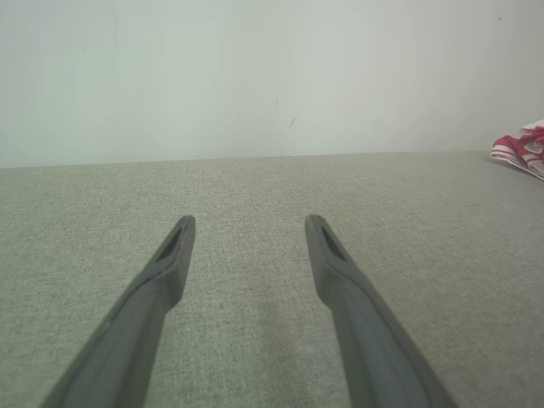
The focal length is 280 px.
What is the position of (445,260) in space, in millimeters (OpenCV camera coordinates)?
(117, 39, 192)

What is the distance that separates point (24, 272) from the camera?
5.36 inches

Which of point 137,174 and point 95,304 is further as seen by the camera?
point 137,174

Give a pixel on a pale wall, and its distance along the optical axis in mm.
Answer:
(224, 74), 422 mm

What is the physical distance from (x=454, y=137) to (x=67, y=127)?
2.475 feet

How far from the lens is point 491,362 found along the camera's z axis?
0.439ft

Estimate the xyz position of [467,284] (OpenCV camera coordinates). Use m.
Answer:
(0.122, 0.050, 0.176)

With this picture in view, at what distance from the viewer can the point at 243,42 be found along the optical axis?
0.410 metres

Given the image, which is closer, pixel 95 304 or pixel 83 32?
pixel 95 304

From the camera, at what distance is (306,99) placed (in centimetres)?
48.7

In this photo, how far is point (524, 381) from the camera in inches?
5.06

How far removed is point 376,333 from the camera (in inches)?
2.50

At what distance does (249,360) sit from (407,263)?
0.122 metres

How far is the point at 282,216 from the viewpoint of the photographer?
0.211 meters

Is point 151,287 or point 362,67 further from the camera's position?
point 362,67

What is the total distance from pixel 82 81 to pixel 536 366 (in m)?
0.523

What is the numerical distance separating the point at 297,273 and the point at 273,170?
0.519 ft

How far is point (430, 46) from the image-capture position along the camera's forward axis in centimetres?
51.4
